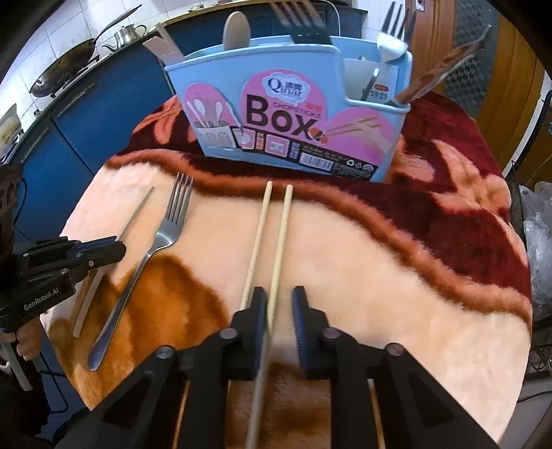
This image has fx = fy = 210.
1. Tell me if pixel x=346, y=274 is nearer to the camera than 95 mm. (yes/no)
no
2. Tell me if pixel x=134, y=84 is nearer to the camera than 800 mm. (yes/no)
yes
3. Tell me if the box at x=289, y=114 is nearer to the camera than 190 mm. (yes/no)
yes
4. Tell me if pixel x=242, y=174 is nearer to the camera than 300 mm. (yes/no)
yes
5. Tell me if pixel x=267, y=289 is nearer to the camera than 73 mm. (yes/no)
no
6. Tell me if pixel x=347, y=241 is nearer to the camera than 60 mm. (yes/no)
no
